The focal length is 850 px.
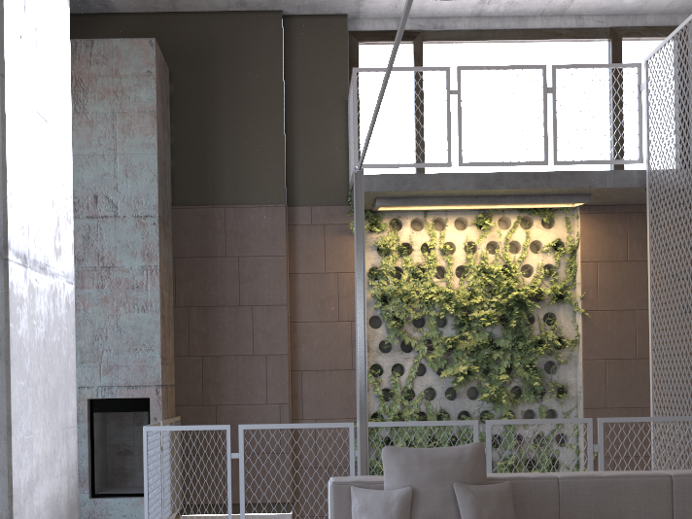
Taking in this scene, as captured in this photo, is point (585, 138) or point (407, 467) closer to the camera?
point (407, 467)

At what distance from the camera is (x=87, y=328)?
7745 mm

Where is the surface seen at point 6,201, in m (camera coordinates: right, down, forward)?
(-0.68, -0.12, 1.72)

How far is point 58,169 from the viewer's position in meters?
2.10

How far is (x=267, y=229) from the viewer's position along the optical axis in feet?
28.8

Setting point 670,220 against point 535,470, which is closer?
point 670,220

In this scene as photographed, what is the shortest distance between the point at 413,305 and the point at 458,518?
474 centimetres

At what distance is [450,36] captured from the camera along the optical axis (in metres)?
9.43

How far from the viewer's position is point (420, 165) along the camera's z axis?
26.8 ft

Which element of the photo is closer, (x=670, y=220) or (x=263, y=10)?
(x=670, y=220)

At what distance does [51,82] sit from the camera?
81.8 inches

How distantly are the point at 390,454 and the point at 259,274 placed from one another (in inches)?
176

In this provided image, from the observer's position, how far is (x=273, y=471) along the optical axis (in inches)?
331

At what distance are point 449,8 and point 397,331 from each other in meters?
3.35

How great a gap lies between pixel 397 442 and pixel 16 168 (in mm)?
7375

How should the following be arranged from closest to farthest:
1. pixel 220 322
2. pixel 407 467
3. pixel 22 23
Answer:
pixel 22 23, pixel 407 467, pixel 220 322

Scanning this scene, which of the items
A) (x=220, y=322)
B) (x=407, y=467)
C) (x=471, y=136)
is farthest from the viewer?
(x=471, y=136)

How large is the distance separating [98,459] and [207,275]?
2.14 m

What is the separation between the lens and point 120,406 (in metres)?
7.75

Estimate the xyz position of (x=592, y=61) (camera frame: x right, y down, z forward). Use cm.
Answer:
(258, -204, 948)

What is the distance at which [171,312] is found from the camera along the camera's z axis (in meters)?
8.48

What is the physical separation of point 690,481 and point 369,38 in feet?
20.1

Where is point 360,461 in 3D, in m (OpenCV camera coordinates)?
(0.09, 1.31, 5.43)
